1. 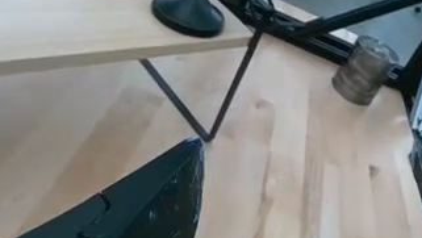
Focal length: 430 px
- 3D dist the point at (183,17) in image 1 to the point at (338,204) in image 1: 0.279 metres
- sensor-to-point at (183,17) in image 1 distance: 0.364 metres
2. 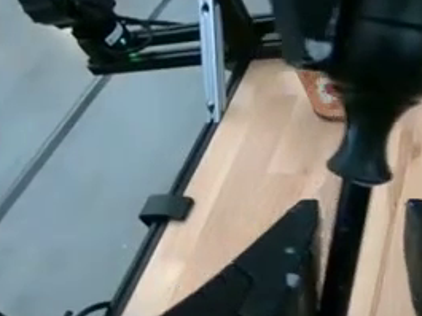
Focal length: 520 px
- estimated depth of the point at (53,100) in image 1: 0.469 metres
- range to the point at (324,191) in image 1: 0.493 metres
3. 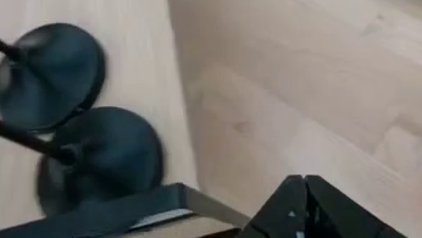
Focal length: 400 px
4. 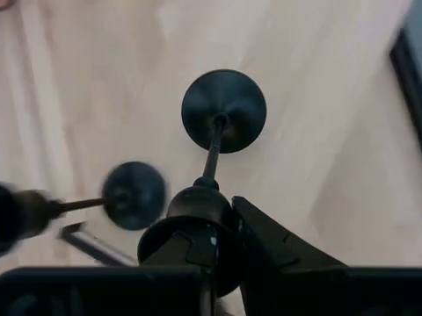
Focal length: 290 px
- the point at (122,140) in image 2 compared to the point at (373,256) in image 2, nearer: the point at (373,256) in image 2
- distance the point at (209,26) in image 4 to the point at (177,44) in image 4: 0.038 metres
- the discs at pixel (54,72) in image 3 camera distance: 0.229 metres
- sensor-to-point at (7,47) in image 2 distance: 3.724 metres
